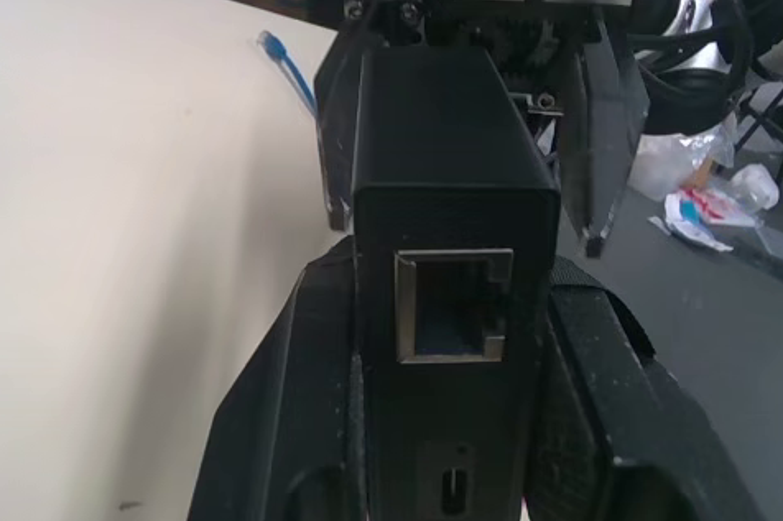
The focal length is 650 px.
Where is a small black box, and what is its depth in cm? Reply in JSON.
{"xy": [454, 194], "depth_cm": 6.5}
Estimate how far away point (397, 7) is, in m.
0.163
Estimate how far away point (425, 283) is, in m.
0.069
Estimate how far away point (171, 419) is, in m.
0.218
